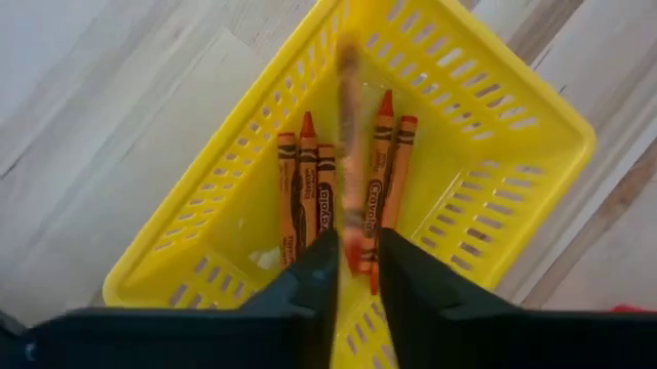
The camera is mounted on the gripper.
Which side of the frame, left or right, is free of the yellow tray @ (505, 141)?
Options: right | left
left
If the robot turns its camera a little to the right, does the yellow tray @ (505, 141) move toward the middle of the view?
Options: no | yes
yes
